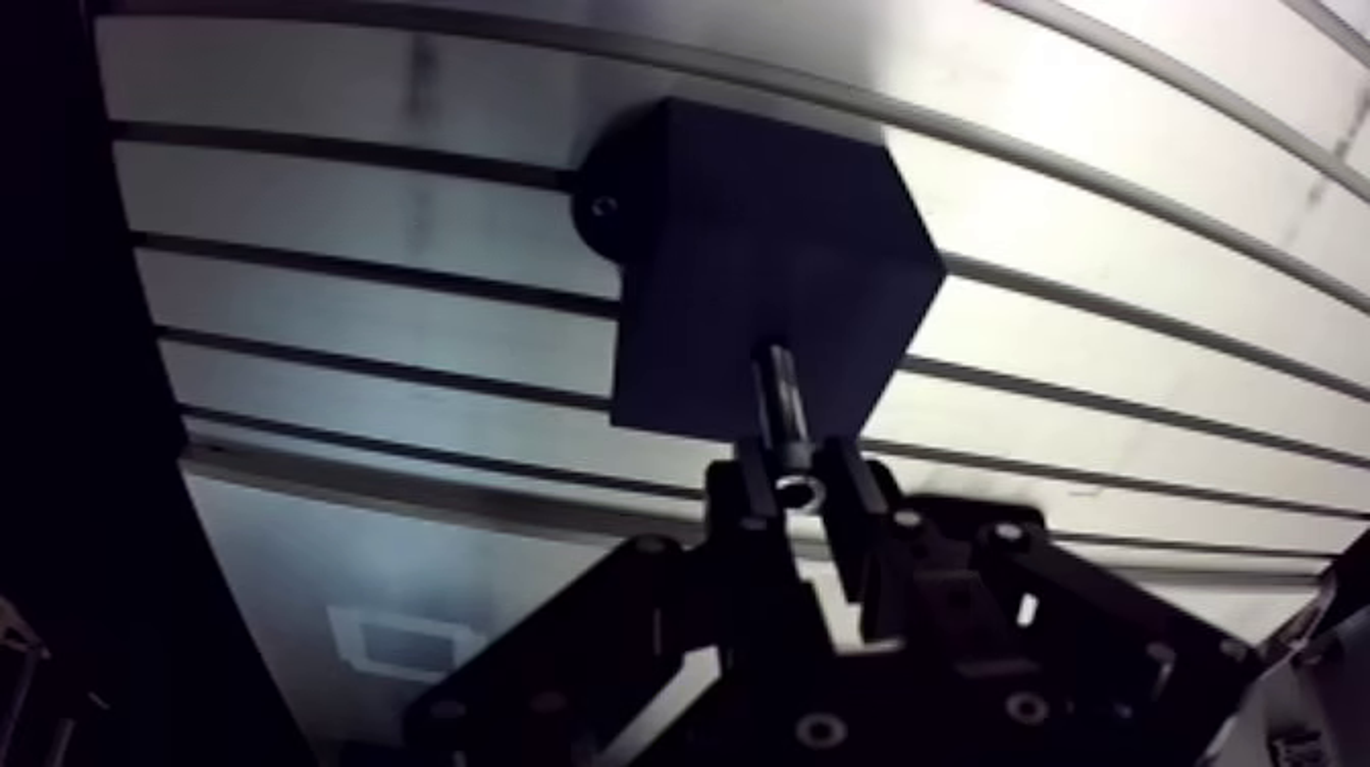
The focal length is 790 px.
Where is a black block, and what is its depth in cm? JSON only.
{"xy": [759, 256], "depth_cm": 18.7}
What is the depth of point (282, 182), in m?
0.245
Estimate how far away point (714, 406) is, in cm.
22.0
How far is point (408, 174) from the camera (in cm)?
24.5
